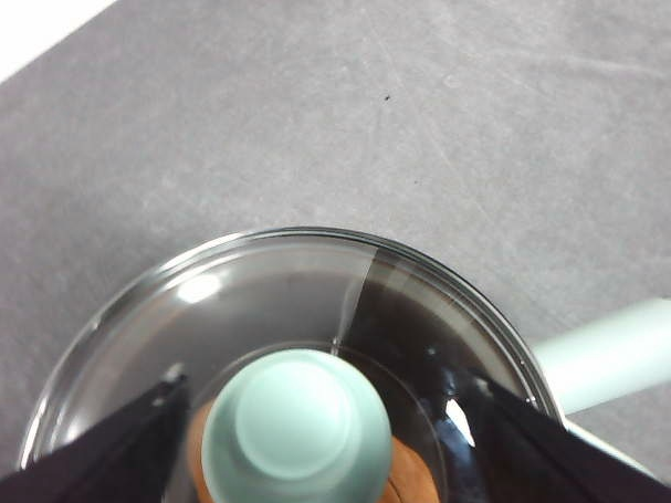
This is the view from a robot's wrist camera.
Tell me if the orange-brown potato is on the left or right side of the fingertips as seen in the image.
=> Right.
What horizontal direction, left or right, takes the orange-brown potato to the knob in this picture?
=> Left.
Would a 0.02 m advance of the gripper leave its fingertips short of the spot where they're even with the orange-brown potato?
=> No.
